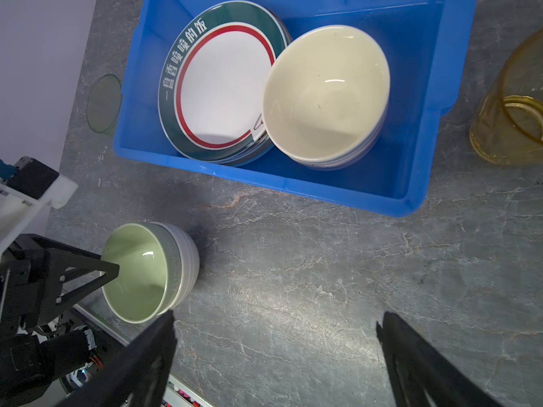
Would a gripper starting at the right edge of the image have less or more risk of hitting the pale ribbed bowl at (186, 257) than one at the left edge? Answer: Less
From the camera's view, to which side is the gripper displaced from the amber cup at (541, 95), left or right? Answer: Left
